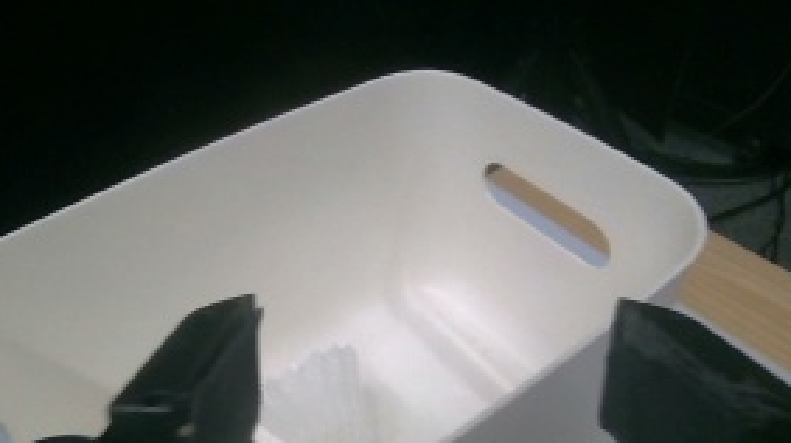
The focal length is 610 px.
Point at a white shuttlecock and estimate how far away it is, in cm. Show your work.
Position in the image: (318, 416)
Opposite edges: (276, 436), (369, 415)
Apparent size = sqrt((369 - 276)^2 + (436 - 415)^2) = 95 px
Physical size ≈ 5.4 cm
Depth = focal length * physical size / apparent size = 610 * 5.4 / 95 = 34.7 cm
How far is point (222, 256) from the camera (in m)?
0.315
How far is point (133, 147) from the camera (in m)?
1.179
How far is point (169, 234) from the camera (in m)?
0.291
